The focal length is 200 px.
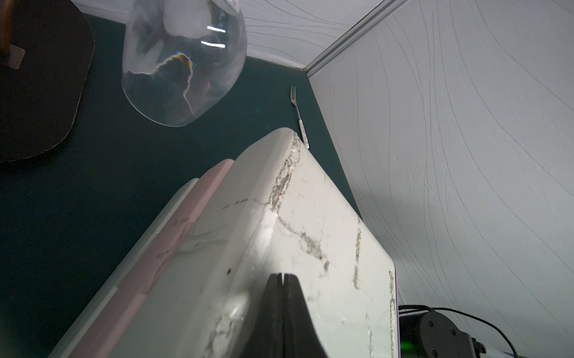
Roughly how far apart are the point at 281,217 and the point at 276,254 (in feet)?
0.057

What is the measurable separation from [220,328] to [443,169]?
0.666 meters

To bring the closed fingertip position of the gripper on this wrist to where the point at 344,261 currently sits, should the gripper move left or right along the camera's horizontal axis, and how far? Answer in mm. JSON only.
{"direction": "right", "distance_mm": 42}

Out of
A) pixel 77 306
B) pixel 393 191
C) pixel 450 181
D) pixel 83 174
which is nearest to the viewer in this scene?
pixel 77 306

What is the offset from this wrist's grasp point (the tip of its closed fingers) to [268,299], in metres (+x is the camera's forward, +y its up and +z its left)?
(-0.019, 0.006, 0.006)

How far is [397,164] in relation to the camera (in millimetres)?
612

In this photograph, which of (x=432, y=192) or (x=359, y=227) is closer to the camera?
(x=359, y=227)

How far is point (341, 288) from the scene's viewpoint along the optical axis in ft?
0.429

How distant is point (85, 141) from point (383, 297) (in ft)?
1.147

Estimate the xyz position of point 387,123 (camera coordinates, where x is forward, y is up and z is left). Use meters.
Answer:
(0.604, 0.146, -0.311)

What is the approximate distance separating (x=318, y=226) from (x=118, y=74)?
0.329 metres

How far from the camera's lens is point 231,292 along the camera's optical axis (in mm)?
79

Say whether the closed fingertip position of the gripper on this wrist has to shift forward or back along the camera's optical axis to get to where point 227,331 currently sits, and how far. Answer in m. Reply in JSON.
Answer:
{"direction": "back", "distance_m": 0.022}

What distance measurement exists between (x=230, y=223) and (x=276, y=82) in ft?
1.640

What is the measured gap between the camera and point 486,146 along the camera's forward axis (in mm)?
494

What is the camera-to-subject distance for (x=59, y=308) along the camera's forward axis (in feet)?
0.623

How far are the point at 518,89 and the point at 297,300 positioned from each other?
68.2 centimetres

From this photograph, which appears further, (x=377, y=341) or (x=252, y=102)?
(x=252, y=102)

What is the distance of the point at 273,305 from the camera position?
7.3 centimetres

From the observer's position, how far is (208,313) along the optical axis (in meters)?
0.074

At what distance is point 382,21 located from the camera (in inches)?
22.01

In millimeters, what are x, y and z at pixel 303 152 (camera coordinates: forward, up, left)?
(140, 15, -14)

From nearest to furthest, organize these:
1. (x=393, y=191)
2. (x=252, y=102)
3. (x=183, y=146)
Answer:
(x=183, y=146)
(x=252, y=102)
(x=393, y=191)

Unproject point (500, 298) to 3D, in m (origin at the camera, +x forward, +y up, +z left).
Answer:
(0.538, -0.310, -0.580)

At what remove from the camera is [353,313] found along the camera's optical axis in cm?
13.4

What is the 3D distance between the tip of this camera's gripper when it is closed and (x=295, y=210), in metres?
0.038

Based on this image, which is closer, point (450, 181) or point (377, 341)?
point (377, 341)
